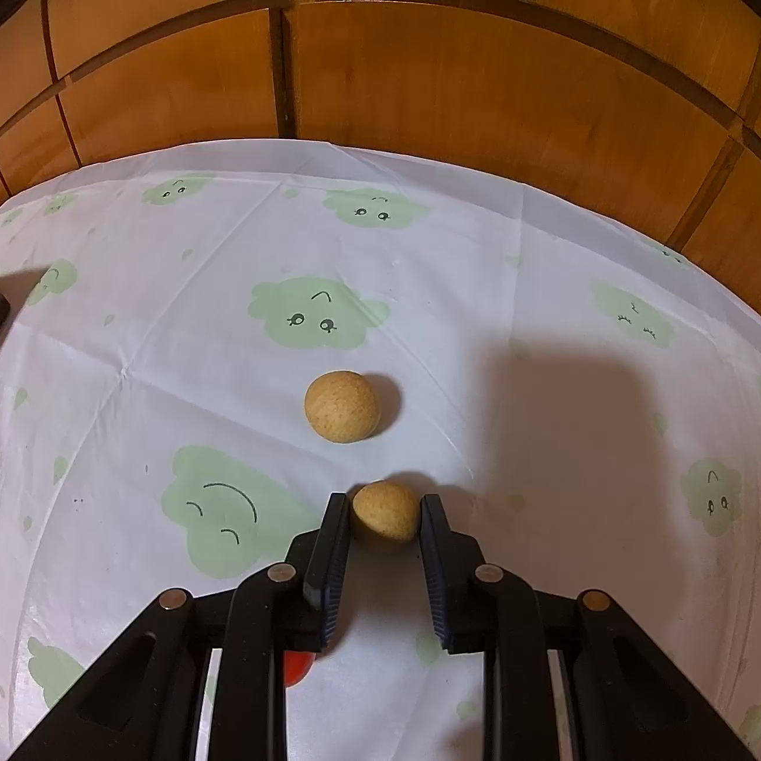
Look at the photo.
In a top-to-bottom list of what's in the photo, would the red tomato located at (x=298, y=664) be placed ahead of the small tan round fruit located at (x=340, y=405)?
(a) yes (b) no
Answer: b
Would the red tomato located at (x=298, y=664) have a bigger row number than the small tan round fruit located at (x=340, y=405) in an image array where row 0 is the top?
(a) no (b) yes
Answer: b
